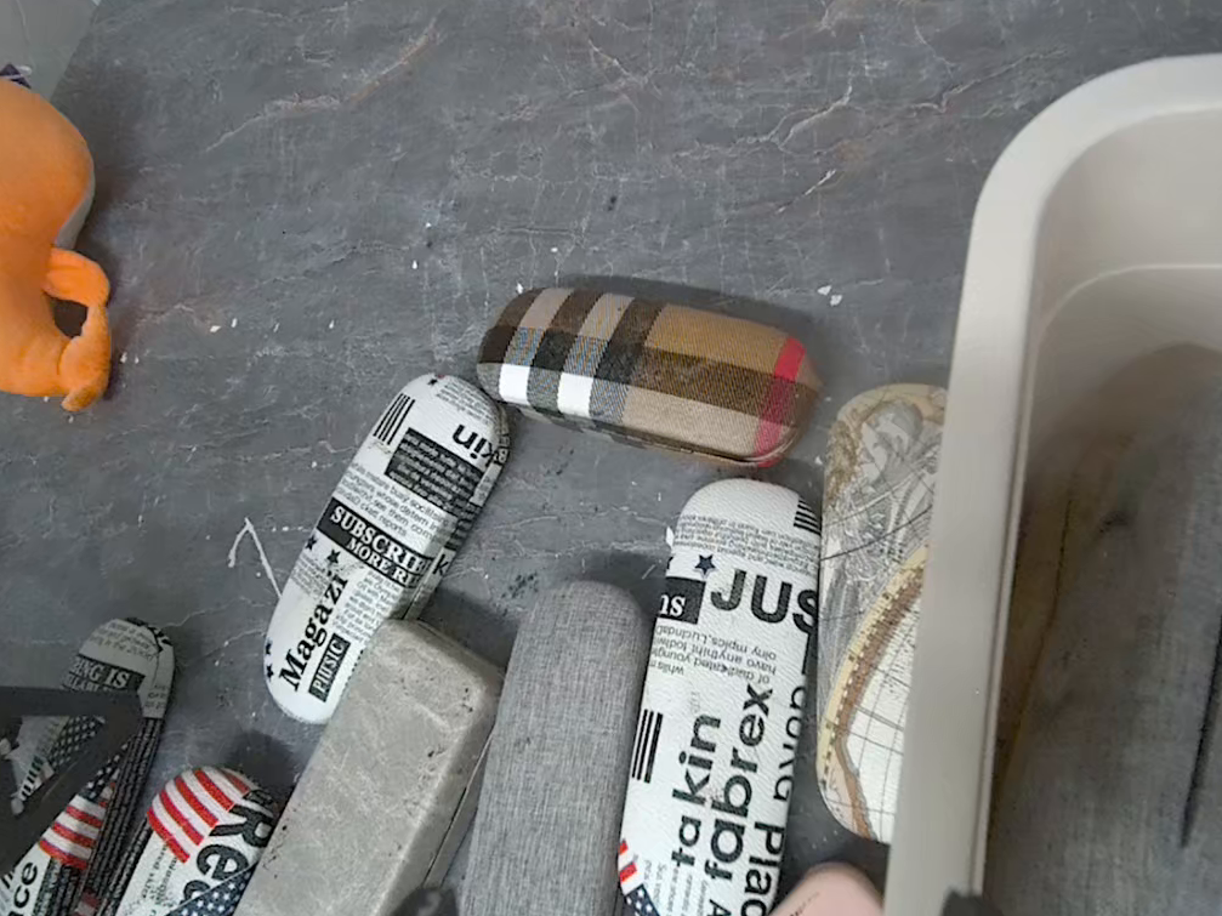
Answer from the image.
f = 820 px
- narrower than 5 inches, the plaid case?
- yep
